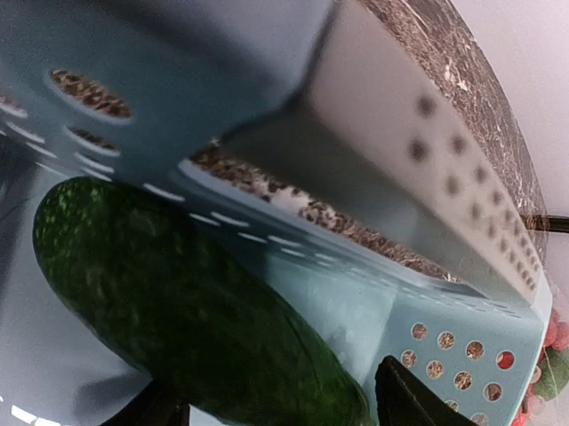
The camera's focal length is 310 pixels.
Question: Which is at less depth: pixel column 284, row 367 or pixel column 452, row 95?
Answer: Pixel column 284, row 367

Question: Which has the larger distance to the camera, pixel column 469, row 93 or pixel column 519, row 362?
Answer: Pixel column 469, row 93

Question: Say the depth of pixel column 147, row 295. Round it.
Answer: Approx. 6 centimeters

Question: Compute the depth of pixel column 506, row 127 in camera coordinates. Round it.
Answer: Approx. 27 centimeters

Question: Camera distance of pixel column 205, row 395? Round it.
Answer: Approx. 7 centimeters

